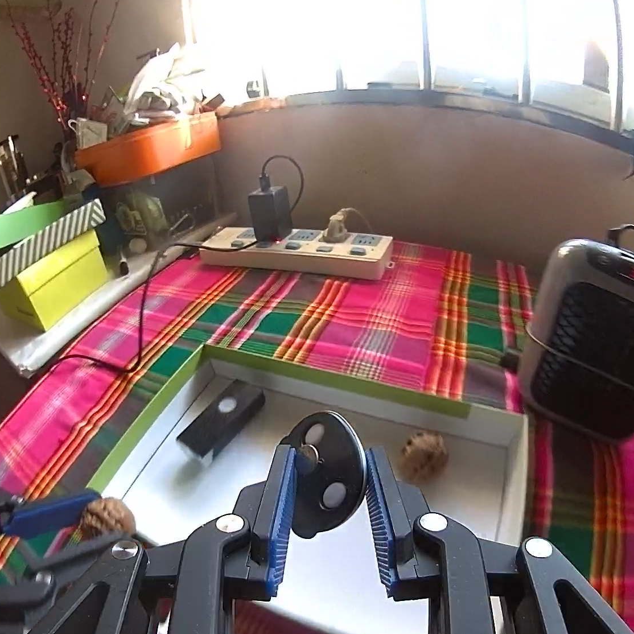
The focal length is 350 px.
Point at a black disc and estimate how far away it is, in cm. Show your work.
Position in the image: (330, 493)
Endpoints: (318, 412), (333, 528)
Size in the image = sqrt((333 - 318)^2 + (528 - 412)^2) = 117 px
Actual size: about 4.1 cm
Depth = focal length * actual size / size in the image = 350 * 4.1 / 117 = 12.3 cm
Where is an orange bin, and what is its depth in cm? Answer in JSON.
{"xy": [137, 154], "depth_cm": 39.5}
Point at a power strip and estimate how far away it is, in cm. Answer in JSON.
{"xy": [362, 257], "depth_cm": 37.2}
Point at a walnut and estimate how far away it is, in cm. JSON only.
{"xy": [106, 514], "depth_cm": 12.7}
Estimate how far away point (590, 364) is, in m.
0.176
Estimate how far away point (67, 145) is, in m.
0.498
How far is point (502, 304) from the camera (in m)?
0.338
